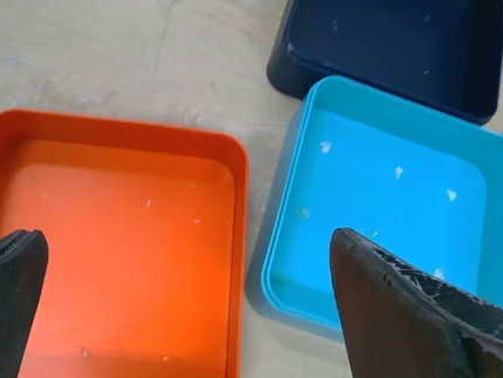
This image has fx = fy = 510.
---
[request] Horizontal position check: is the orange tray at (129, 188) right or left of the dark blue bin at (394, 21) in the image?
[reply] left
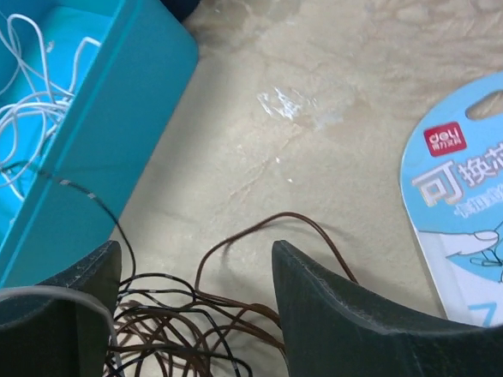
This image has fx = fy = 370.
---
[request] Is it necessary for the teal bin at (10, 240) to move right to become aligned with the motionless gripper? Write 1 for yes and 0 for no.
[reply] 1
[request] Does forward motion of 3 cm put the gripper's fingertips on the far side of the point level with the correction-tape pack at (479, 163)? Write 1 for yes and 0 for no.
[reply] 1
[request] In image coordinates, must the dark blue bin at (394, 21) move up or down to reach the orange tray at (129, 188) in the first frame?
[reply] down
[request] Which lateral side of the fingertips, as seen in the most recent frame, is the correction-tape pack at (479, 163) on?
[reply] right
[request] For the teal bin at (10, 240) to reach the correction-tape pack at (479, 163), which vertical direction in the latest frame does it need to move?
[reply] up
